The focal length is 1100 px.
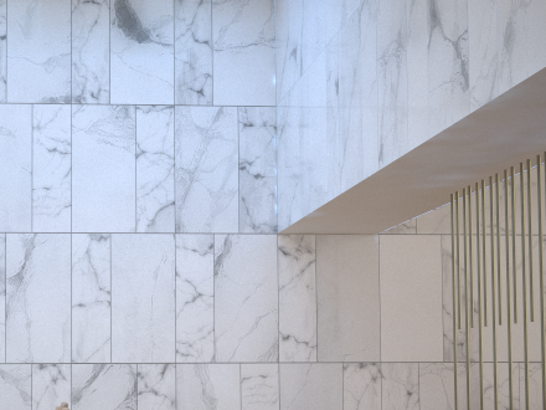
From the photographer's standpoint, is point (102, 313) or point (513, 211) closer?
point (513, 211)

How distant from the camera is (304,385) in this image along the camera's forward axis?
10635 millimetres

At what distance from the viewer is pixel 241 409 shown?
10487mm

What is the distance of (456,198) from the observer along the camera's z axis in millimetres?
8148

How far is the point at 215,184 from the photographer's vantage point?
423 inches

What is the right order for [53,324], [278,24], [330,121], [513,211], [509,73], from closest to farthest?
1. [509,73]
2. [513,211]
3. [330,121]
4. [53,324]
5. [278,24]

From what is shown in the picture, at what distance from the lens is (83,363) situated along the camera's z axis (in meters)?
10.3

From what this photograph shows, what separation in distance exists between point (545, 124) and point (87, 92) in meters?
5.51

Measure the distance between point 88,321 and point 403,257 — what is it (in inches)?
124

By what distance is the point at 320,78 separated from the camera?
920 centimetres

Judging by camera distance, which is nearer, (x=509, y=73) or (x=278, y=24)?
(x=509, y=73)

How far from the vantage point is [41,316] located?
10248mm

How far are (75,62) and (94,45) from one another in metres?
0.26

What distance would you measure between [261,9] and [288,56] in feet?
2.90

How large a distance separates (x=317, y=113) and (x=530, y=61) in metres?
4.13

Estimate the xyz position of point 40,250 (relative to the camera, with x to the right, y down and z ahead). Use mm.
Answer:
(-2210, 421, 10336)

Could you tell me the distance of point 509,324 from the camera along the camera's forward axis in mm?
7167

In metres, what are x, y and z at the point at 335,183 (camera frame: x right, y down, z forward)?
(0.47, -0.16, 8.65)

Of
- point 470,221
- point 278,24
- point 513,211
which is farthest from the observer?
point 278,24

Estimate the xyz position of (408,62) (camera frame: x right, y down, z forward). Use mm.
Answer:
(812, -854, 6971)

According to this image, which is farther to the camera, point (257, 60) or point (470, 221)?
point (257, 60)

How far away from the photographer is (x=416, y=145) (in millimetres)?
6787

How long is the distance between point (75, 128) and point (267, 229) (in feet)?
6.89
